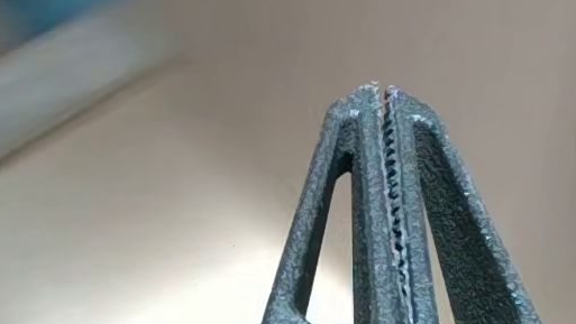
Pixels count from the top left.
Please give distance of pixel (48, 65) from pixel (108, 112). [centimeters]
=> Roughly 20.3 centimeters
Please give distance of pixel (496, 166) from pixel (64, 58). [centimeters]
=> Roughly 109.4 centimeters
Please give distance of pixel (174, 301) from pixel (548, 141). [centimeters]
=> Roughly 74.5 centimeters
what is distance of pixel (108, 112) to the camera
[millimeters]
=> Roughly 1323 millimeters
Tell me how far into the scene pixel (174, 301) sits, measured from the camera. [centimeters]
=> Roughly 108.9 centimeters
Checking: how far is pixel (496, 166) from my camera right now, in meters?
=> Roughly 0.539 meters
